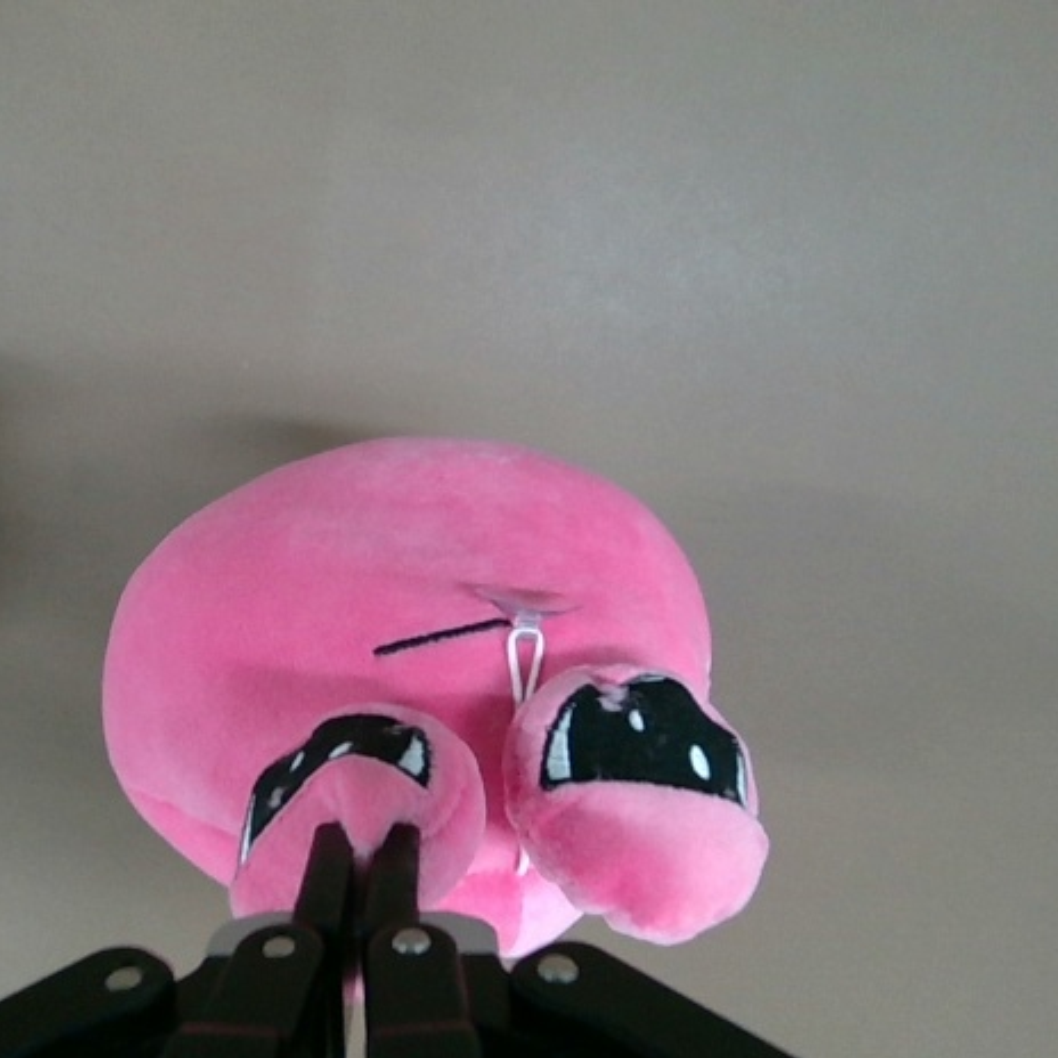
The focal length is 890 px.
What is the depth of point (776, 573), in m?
0.518
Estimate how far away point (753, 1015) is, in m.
0.600
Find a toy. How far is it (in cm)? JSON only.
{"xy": [443, 637], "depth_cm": 23.3}
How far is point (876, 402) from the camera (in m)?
0.490
